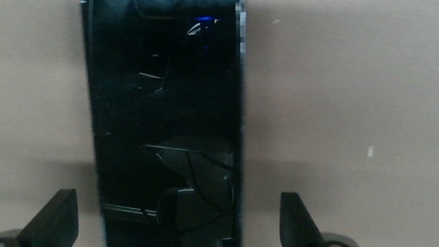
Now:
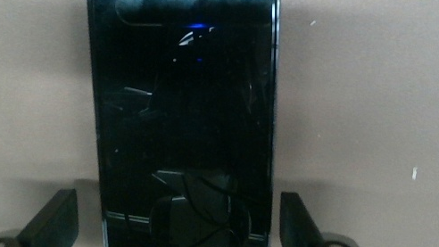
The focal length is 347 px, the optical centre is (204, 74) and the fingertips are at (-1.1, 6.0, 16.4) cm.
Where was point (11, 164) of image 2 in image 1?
[20, 147]
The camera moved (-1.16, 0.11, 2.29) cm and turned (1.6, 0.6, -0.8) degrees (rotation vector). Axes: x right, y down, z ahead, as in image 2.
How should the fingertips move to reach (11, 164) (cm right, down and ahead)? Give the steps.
Same point in image 1: (20, 147)
Lens distortion: small
Corrected for the turn = (20, 147) rotated by (-1.6, -0.6, 0.8) degrees = (13, 155)
Shift in y = 155 - 164 = -9 px, too small to triangulate
Depth ~ 15.2 cm
Right of the camera ~ -8.6 cm
Down from the camera ~ 4.0 cm
Offset = (right, down, depth) - fingertips = (-8.6, 4.0, 15.2) - (-1.1, 6.0, 16.4) = (-7.5, -2.0, -1.2) cm
Between the fingers? no
